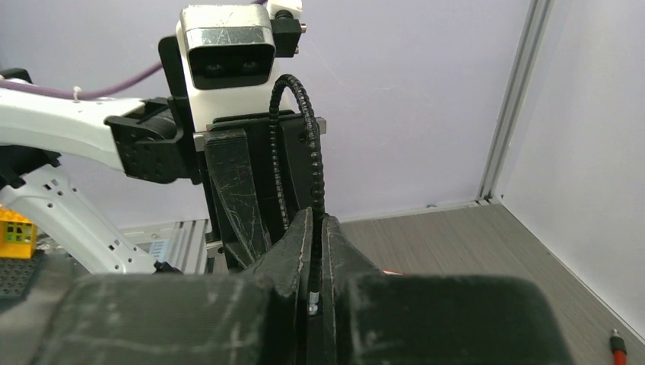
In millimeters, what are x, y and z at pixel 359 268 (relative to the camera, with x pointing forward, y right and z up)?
(85, 9, -22)

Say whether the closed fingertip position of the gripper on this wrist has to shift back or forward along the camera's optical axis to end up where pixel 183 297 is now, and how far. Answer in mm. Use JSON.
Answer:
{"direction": "back", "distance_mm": 117}

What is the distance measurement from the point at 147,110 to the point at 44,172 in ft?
0.660

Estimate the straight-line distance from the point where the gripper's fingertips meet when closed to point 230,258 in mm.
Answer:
89

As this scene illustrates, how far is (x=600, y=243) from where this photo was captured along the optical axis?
0.594 metres

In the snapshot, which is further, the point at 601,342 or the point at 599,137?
the point at 599,137

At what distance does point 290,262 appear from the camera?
8.9cm

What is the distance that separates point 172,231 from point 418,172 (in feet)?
2.041

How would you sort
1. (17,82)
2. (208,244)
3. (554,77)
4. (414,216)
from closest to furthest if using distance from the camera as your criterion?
(208,244), (17,82), (554,77), (414,216)

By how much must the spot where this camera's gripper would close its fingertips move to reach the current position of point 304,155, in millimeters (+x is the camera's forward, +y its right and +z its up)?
(37, -8, 33)

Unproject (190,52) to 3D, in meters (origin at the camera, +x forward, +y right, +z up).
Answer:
(0.149, -0.061, 0.060)

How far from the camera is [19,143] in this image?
1.094 feet

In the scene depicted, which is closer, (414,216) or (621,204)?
(621,204)

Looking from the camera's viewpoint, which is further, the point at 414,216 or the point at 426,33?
the point at 414,216

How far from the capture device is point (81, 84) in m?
0.612

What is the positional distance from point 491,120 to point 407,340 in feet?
2.859

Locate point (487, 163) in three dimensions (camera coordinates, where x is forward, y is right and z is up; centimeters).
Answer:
(85.6, 42.8, 5.4)

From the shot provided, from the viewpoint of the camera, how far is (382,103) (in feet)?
2.368

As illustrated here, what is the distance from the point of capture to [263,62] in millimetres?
169

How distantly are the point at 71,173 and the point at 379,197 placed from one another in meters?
0.709

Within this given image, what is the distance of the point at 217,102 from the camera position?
0.187 m

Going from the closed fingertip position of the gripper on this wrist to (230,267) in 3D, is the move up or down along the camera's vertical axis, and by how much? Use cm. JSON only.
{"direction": "down", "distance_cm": 3.8}

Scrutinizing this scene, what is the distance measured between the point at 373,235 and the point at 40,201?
587 millimetres

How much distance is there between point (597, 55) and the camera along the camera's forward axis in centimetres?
56.5

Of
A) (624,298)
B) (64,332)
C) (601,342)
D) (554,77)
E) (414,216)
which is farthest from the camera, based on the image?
(414,216)

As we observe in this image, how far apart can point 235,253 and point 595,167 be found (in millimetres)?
673

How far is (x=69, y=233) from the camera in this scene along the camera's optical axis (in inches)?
15.90
